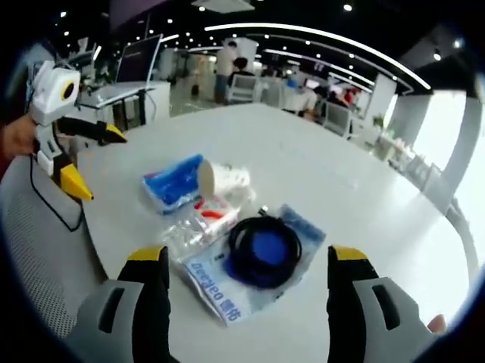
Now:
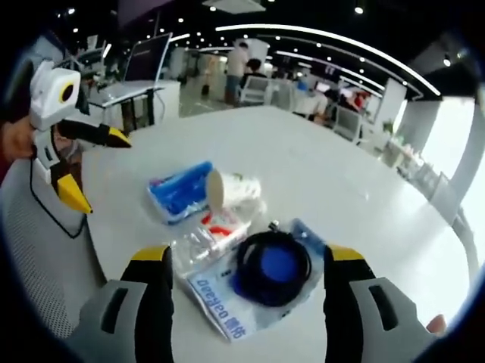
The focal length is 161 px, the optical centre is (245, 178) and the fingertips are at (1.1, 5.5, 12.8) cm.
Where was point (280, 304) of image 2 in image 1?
[273, 286]
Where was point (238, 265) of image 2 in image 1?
[231, 249]
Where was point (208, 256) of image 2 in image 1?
[202, 241]
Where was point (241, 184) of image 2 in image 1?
[231, 173]
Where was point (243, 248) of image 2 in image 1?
[234, 233]
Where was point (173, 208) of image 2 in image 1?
[168, 199]
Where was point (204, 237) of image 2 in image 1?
[197, 222]
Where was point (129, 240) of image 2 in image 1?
[127, 232]
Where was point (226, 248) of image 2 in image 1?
[219, 232]
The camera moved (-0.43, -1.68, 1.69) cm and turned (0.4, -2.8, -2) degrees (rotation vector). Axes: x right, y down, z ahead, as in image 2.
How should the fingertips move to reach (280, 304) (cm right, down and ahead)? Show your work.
In image 1: (273, 286)
Lens distortion: too large to triangulate
Depth ≈ 15.8 cm
Right of the camera ≈ 4.4 cm
Down from the camera ≈ 16.4 cm
Offset = (right, down, depth) − fingertips = (4.4, 16.4, 15.8) − (1.1, 5.5, 12.8) = (3.3, 10.9, 3.0) cm
Would closing now pinch that exact spot? no
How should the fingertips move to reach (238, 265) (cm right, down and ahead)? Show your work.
In image 1: (231, 249)
Lens distortion: too large to triangulate
Depth ≈ 19.9 cm
Right of the camera ≈ -1.0 cm
Down from the camera ≈ 12.0 cm
Offset = (right, down, depth) − fingertips = (-1.0, 12.0, 19.9) − (1.1, 5.5, 12.8) = (-2.1, 6.5, 7.1) cm
Would closing now pinch that exact spot? no
